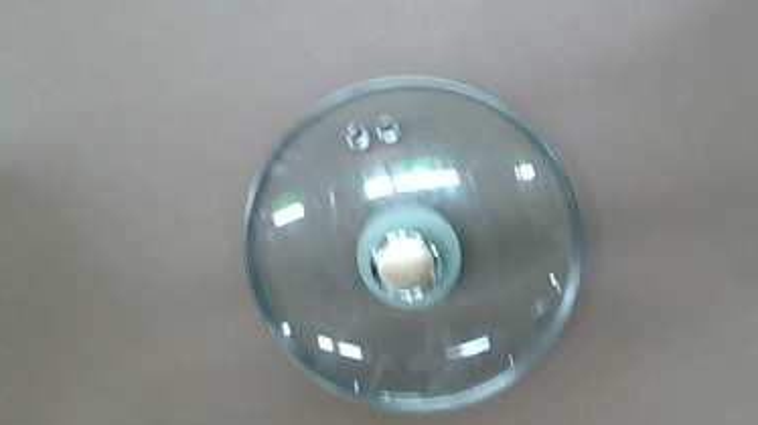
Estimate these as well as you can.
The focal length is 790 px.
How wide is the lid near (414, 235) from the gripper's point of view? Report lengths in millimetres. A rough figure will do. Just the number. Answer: 237
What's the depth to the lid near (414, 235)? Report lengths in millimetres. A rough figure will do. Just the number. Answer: 509
